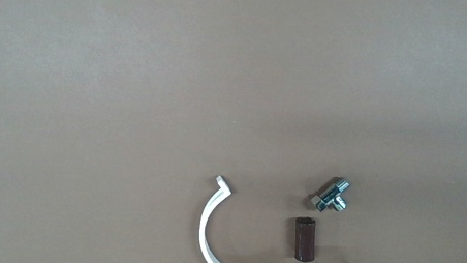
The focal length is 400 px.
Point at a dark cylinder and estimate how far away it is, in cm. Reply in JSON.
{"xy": [304, 244], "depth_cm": 59.6}
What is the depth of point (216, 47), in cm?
56.8
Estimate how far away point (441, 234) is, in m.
0.618
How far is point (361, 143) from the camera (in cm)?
59.3
